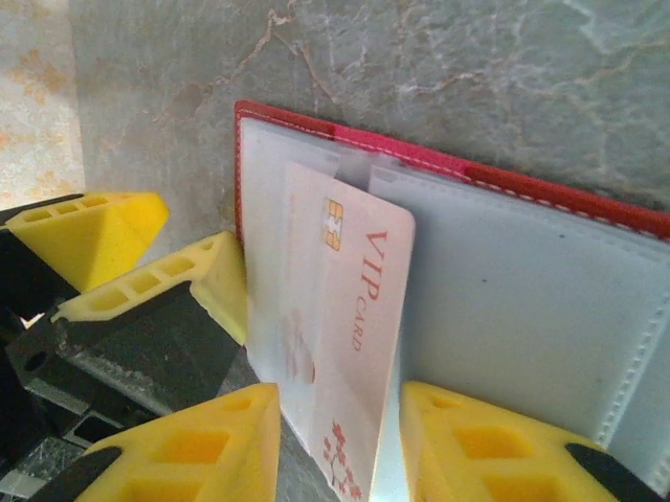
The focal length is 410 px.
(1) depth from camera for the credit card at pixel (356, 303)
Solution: About 10.2 centimetres.
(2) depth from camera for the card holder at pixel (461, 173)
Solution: About 8.4 centimetres.
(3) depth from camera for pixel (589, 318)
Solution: About 6.7 centimetres.
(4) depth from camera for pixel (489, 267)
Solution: About 7.9 centimetres.
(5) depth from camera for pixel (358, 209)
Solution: About 9.8 centimetres.
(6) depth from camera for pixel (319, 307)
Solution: About 11.7 centimetres.
